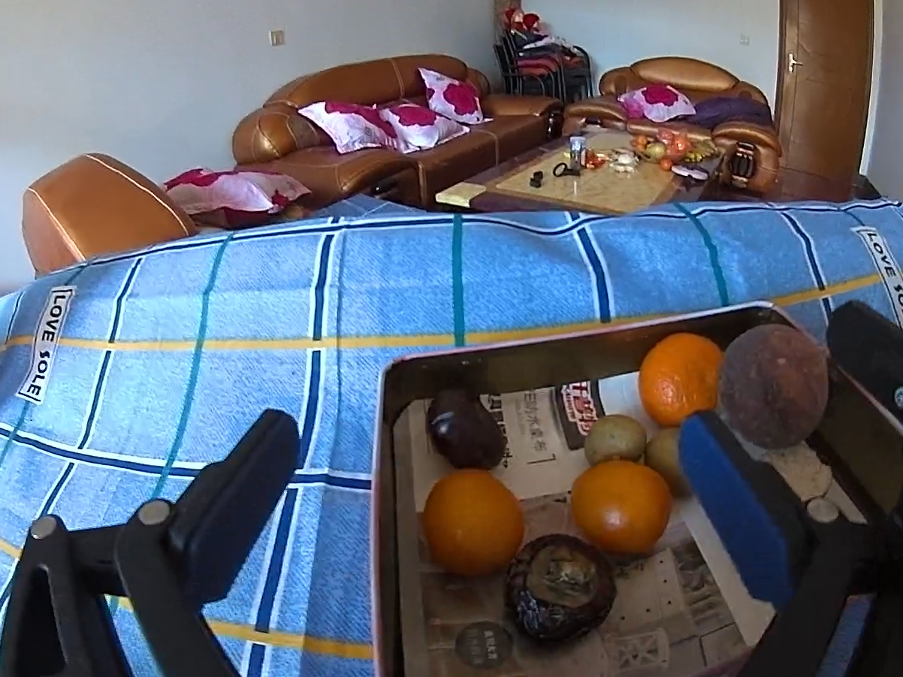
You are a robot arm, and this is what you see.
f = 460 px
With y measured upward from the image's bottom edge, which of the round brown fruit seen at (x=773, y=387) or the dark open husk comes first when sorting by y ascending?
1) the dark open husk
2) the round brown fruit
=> 1
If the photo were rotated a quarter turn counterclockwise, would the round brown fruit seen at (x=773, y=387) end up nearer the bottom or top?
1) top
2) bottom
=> 1
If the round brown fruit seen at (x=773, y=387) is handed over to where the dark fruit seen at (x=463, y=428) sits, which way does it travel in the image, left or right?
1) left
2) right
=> 1
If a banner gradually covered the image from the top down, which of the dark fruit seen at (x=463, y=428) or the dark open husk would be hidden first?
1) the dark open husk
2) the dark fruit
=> 2
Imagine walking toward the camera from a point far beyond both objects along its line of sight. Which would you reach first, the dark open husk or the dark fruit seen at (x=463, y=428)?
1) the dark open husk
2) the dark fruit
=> 2
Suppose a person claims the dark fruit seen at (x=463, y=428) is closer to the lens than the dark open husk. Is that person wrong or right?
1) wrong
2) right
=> 1
